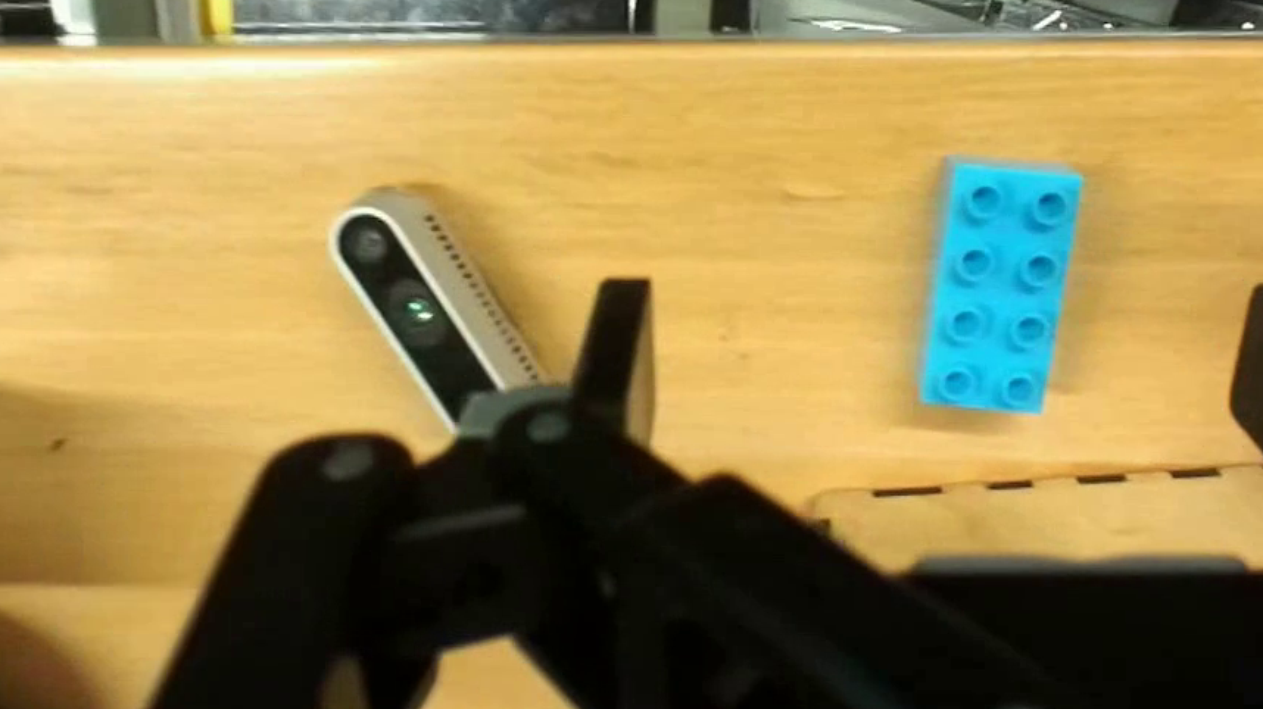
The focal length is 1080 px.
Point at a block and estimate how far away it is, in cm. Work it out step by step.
Position in the image: (1007, 200)
Opposite edges: (987, 409), (1014, 163)
Span in pixels = √((1014 - 987)² + (409 - 163)²) = 247 px
Actual span ≈ 7.1 cm
Depth = focal length × actual span / span in pixels = 1080 × 7.1 / 247 = 31.0 cm
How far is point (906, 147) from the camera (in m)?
0.305
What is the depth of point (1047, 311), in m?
0.301
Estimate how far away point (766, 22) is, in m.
0.447
